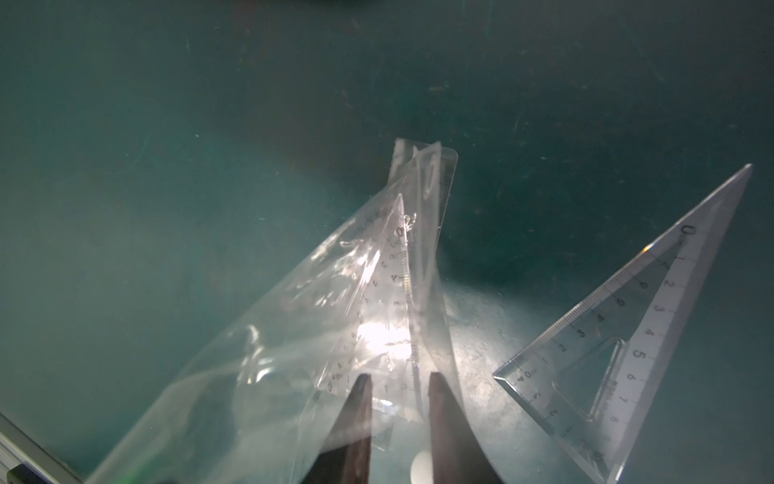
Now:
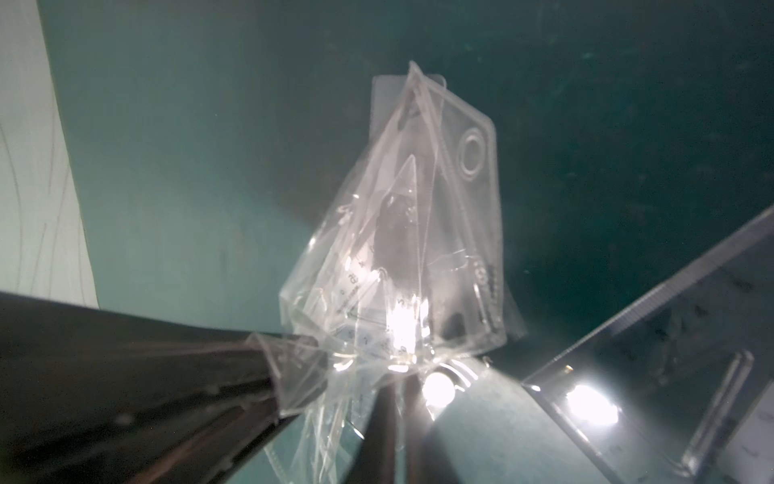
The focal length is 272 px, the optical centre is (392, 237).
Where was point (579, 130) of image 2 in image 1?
[537, 202]
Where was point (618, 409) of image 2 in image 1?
[555, 385]
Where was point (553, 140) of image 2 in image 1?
[520, 206]
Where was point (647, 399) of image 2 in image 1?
[572, 376]
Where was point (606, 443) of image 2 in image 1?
[548, 409]
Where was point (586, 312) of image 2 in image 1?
[538, 321]
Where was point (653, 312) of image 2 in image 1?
[576, 319]
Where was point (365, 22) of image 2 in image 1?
[380, 92]
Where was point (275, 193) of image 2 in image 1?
[270, 219]
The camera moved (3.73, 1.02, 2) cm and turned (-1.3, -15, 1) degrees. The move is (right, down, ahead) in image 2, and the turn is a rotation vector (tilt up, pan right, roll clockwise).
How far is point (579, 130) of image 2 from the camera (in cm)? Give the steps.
Same point in image 1: (537, 202)
Lens distortion: small
Without the rotation = (537, 202) rotated by (1.3, 15, -1) degrees = (646, 184)
Parallax in x = 646 − 579 = 67 px
Pixels from centre = 646 − 392 = 254 px
Depth = (focal length × move right − pixels from centre × move ahead) ÷ parallax = (272 × 3.73 − 254 × 2) ÷ 67 = (1014.56 − 508) ÷ 67 = 506.56 ÷ 67 = 7.6 cm
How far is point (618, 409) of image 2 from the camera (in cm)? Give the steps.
Same point in image 1: (555, 385)
Lens distortion: small, but non-square pixels can throw off triangulation
Estimated depth ≈ 8.3 cm
